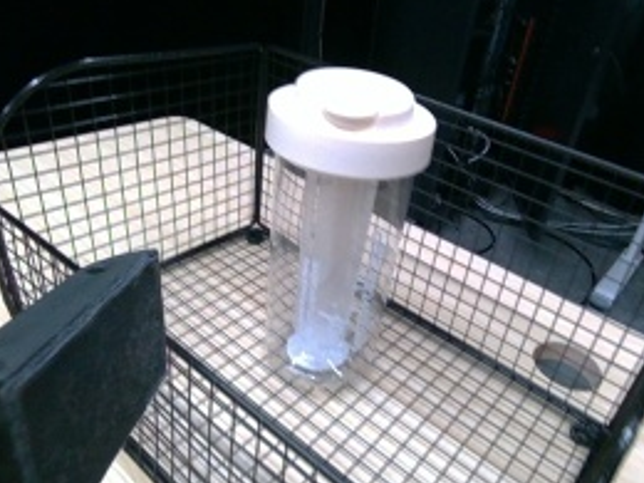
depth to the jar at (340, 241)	26.6 centimetres
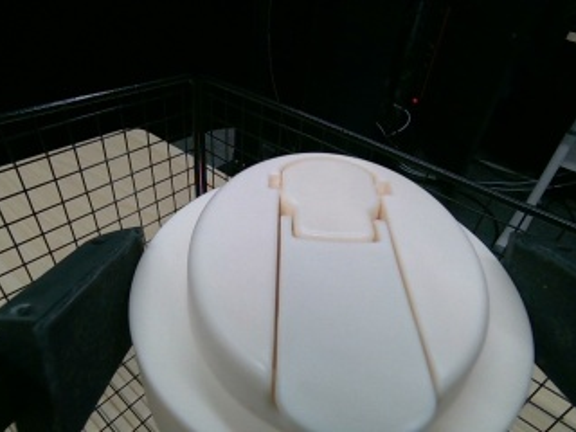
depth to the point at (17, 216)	35.2 centimetres
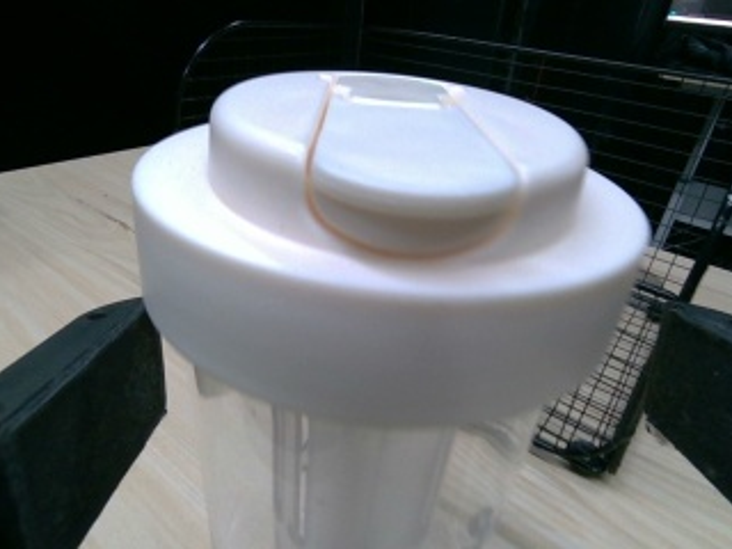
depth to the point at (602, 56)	148.0 centimetres
